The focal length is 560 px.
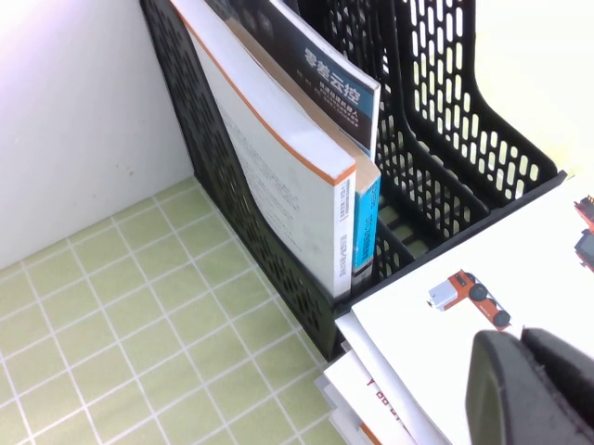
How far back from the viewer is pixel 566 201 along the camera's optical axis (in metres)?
0.485

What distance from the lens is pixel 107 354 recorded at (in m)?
0.538

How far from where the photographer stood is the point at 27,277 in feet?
1.919

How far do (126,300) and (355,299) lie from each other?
253mm

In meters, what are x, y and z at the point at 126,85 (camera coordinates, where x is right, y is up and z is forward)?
(-0.153, 0.126, 0.505)

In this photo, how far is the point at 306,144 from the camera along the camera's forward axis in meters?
0.313

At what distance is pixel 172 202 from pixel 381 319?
309mm

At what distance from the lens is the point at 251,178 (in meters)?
0.446

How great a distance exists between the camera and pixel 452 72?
0.530 m

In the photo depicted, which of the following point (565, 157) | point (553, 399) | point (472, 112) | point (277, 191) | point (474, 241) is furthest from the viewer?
point (565, 157)

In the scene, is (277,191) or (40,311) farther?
(40,311)

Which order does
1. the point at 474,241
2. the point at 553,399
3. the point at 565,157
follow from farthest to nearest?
the point at 565,157, the point at 474,241, the point at 553,399

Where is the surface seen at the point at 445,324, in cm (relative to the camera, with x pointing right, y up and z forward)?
(11.0, -7.3, 42.7)

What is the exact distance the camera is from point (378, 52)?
0.535 metres

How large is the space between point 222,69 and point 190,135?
0.745 ft

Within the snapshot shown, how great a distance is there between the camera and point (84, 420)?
0.504 metres

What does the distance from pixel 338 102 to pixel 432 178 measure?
250 mm

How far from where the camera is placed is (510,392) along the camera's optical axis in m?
0.089

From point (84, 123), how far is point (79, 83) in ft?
0.156

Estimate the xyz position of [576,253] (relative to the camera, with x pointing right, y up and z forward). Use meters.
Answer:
(0.224, -0.021, 0.459)

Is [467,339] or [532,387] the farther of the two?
[467,339]

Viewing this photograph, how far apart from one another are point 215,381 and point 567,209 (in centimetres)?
34.5

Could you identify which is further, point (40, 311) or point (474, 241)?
point (40, 311)
